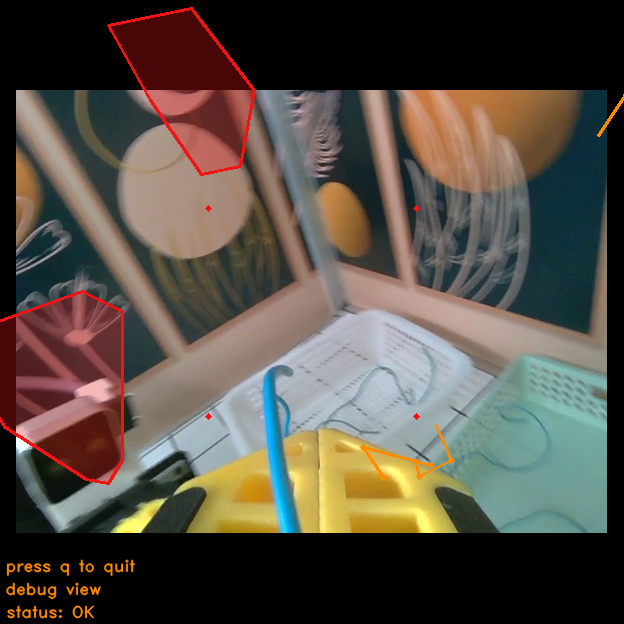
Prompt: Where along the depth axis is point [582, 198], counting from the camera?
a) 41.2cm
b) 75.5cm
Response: a

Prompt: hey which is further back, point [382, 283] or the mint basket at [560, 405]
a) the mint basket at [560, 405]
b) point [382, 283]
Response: b

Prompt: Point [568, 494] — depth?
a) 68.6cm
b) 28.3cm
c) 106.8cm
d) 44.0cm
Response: d

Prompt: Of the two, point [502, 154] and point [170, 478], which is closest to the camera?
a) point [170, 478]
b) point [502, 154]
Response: a

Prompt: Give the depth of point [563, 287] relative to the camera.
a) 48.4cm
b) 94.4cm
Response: a

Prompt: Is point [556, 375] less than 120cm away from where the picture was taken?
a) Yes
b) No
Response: a

